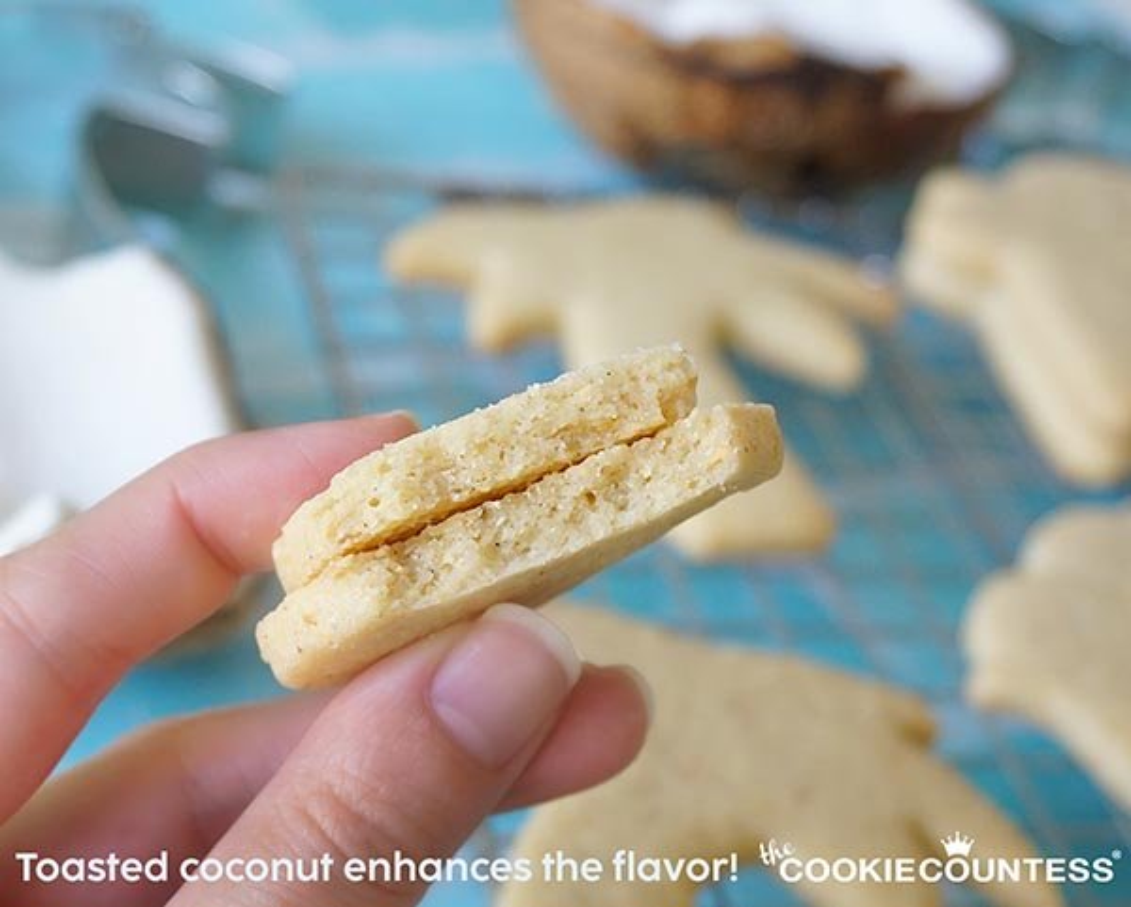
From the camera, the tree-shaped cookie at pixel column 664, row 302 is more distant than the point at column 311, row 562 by 15.7 cm.
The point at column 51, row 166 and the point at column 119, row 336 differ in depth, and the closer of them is the point at column 119, row 336.
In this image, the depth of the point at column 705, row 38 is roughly 36.6 cm.
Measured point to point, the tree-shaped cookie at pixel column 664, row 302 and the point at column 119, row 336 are 8.4 cm apart.
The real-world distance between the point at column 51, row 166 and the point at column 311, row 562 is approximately 20.0 cm.
